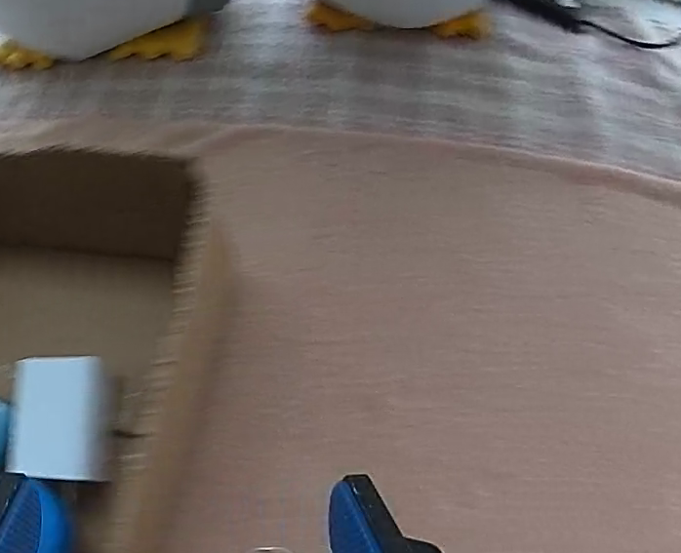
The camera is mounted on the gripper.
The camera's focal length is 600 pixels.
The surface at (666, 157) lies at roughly 29.1 cm from the camera.
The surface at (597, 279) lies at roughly 25.6 cm from the camera.
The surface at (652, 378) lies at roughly 23.4 cm from the camera.
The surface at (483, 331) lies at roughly 24.6 cm from the camera.
